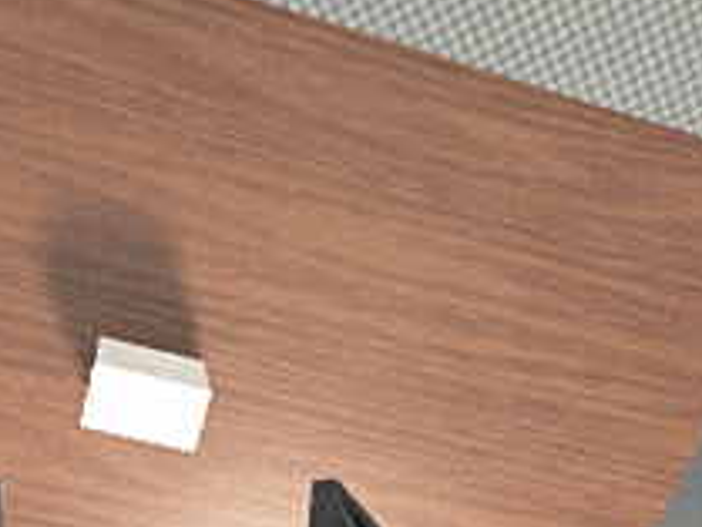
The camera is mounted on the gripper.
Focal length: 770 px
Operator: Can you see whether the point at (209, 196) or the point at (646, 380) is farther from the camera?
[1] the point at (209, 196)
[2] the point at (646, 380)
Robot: [2] the point at (646, 380)
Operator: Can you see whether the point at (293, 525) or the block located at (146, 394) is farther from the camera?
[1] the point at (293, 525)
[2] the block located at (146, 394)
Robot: [1] the point at (293, 525)
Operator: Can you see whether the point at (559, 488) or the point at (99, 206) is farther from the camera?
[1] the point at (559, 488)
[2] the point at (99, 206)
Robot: [1] the point at (559, 488)
